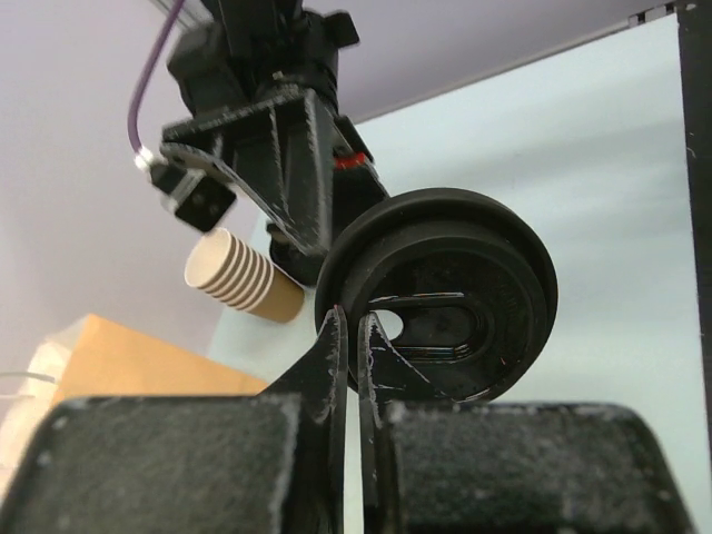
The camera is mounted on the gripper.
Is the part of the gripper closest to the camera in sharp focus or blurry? Somewhat blurry
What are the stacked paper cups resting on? The stacked paper cups are lying on the pale table surface.
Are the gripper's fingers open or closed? The gripper's fingers are closed, with their tips together.
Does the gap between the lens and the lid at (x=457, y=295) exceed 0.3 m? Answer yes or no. no
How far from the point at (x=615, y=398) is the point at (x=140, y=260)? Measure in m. about 0.671 m
